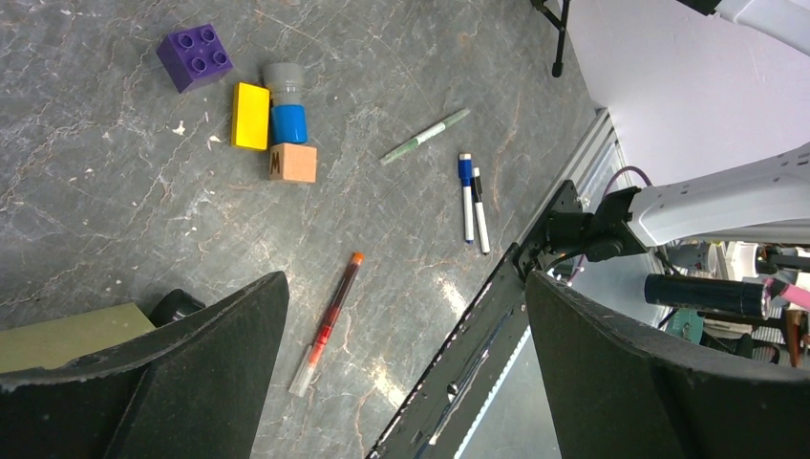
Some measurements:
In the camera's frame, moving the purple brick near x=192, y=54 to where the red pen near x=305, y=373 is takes 2.1 inches right, 9.8 inches down and 3.8 inches forward.
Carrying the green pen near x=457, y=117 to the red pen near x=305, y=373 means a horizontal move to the left in the frame.
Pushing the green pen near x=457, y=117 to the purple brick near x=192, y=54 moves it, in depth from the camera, closer
